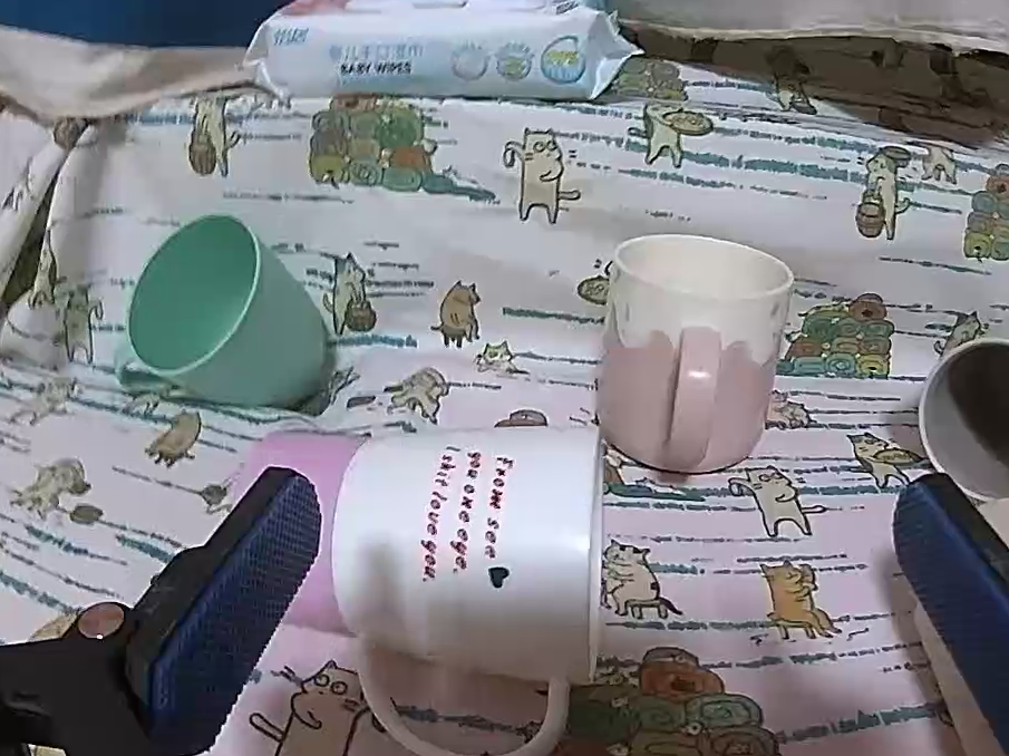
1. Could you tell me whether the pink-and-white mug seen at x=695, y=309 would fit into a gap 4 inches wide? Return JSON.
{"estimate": true}
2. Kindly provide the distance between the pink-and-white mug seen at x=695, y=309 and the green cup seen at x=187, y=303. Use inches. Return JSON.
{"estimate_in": 10.5}
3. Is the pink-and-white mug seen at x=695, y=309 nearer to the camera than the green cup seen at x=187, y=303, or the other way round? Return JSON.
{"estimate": "pink-and-white mug"}
